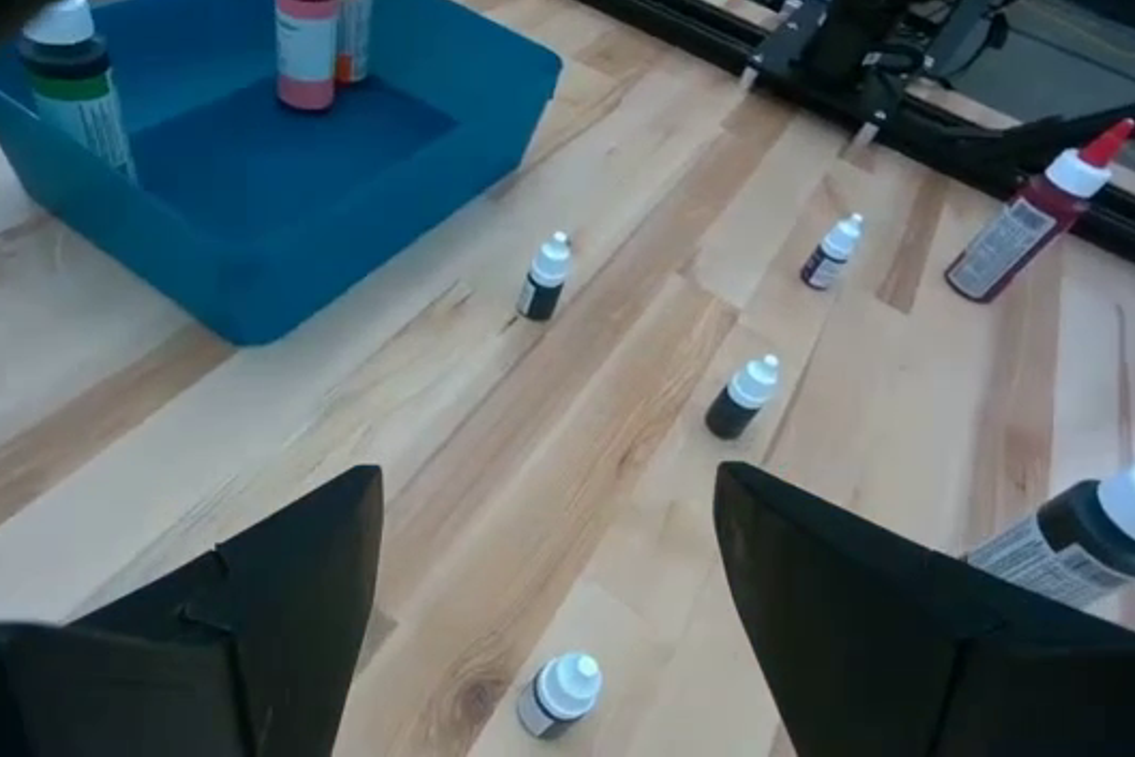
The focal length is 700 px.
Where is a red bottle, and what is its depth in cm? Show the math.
Pixel: (1048, 206)
Opposite edges: (1025, 187), (1067, 230)
Span in pixels = sqrt((1067 - 1025)**2 + (230 - 187)**2) = 60 px
Physical span ~ 3.5 cm
Distance = focal length * physical span / span in pixels = 700 * 3.5 / 60 = 40.8 cm
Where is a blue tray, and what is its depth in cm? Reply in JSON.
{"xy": [284, 198], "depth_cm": 38.5}
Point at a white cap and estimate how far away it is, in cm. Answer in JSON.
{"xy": [1133, 500], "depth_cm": 23.2}
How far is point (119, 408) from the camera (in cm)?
28.1
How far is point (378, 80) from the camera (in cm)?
47.8
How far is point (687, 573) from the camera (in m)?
0.285
